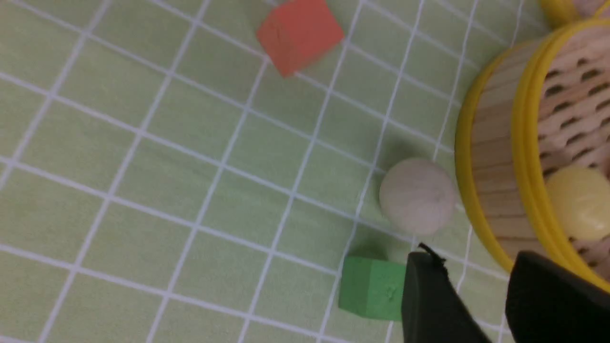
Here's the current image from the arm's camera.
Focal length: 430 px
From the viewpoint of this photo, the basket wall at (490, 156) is 29.7 cm away.
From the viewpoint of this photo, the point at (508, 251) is 31.0 cm away.
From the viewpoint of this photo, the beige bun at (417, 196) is 26.5 cm away.
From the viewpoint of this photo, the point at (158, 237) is 23.6 cm away.
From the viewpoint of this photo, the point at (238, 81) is 26.6 cm away.
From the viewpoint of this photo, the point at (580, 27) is 30.6 cm away.
